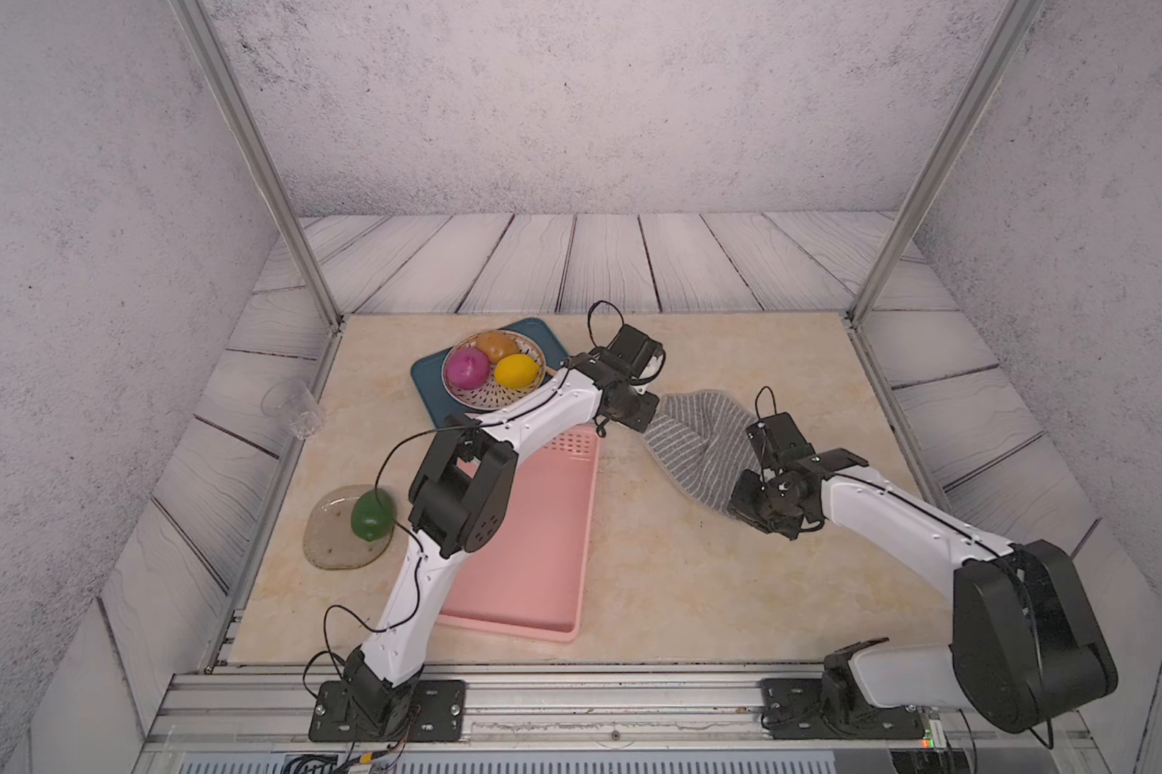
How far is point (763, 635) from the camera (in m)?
0.81
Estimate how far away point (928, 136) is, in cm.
96.3
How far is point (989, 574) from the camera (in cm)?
43.8
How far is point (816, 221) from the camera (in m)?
1.10
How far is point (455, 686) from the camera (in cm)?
76.2
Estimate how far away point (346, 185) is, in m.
1.03
